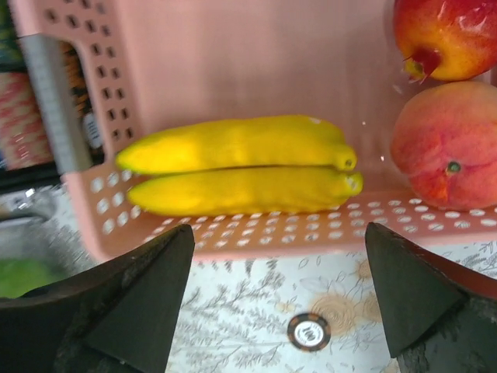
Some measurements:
With x set to the green fruit at [4, 279]'s center column, would img[:, x:] contain the red fruit at [457, 35]'s center?
Yes
Ranked by vertical place in the image, with rank 1 nearest the top edge, which of the green fruit at [4, 279] or the red fruit at [457, 35] has the lower-numbered rank?
The red fruit
Asked to hand over the right-hand one of the two as seen in the picture, which would you give, the green fruit at [4, 279] or the red fruit at [457, 35]?
The red fruit
Would it be accurate to say the green fruit at [4, 279] is farther from the camera than the red fruit at [457, 35]?
Yes
